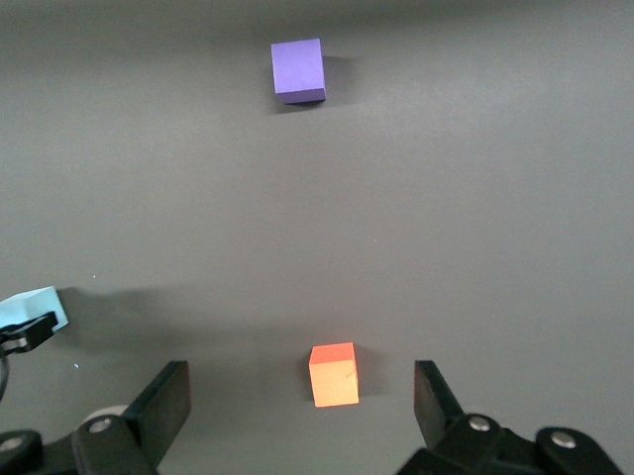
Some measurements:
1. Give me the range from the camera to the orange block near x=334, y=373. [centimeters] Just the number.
51.6
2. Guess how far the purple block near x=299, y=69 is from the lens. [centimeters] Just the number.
47.0
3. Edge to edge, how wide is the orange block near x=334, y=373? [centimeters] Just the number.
6.4
